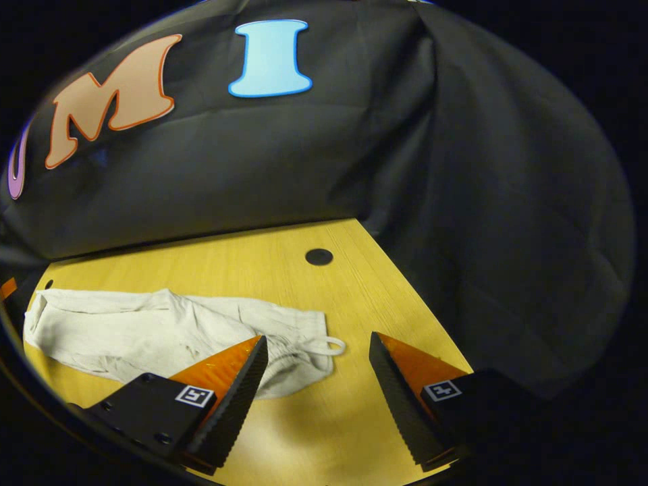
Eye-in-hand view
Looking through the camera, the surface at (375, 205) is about 58.1 cm away.
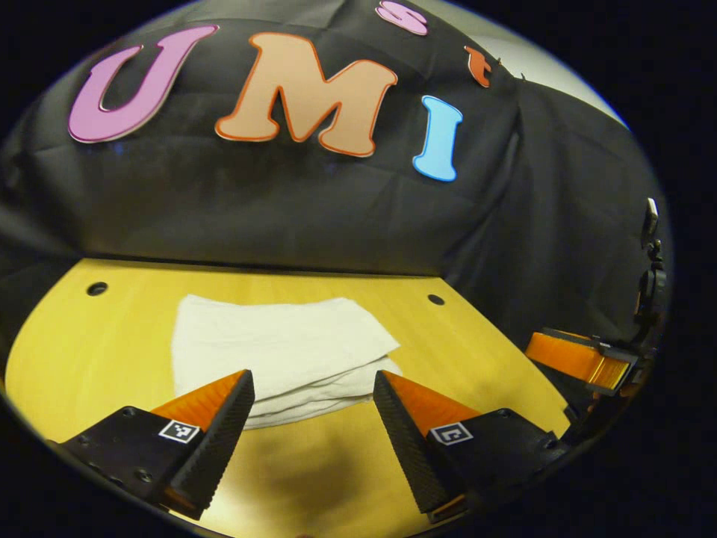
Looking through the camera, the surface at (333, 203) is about 46.7 cm away.
